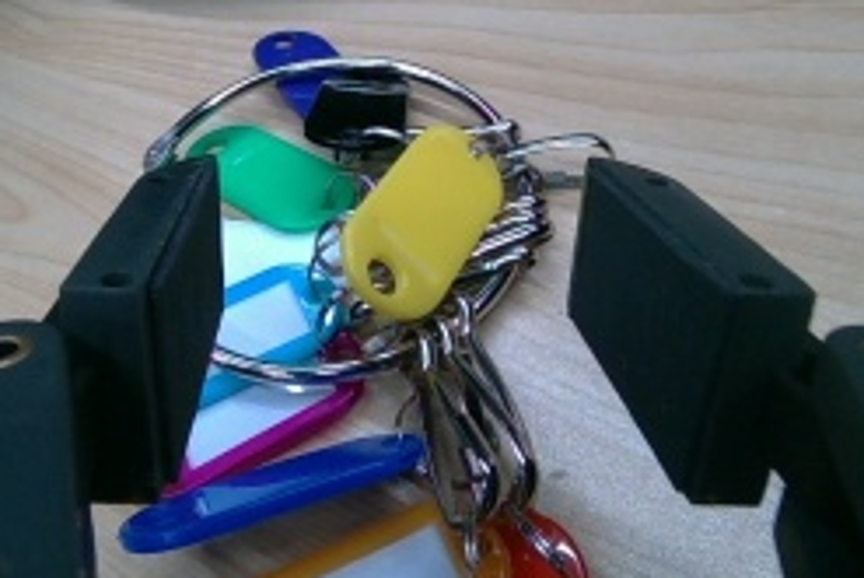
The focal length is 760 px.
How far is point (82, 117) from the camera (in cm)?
20.8
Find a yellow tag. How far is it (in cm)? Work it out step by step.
Position in the image: (414, 229)
Edges: (379, 187), (465, 258)
Span in pixels = sqrt((465 - 379)^2 + (258 - 187)^2) = 112 px
Actual span ≈ 2.1 cm
Depth = focal length * actual span / span in pixels = 760 * 2.1 / 112 = 14.2 cm
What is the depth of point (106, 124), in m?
0.20
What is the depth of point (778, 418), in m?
0.07
